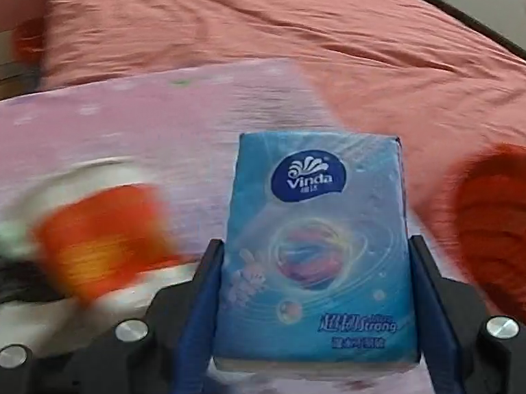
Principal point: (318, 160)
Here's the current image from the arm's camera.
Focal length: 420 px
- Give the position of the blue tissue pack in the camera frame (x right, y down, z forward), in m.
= -0.001, 0.025, 0.101
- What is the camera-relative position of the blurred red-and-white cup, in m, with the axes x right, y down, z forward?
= -0.109, 0.047, 0.189
